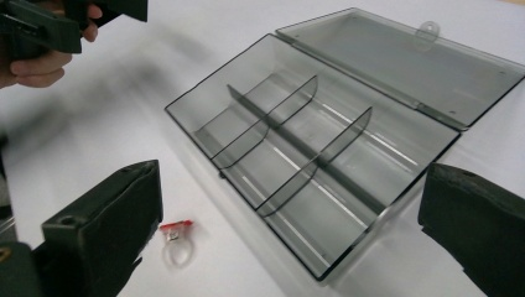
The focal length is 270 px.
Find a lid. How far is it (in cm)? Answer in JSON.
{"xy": [440, 77], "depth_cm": 23.9}
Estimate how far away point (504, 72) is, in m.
0.227
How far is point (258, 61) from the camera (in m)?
0.264
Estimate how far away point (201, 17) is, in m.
0.394
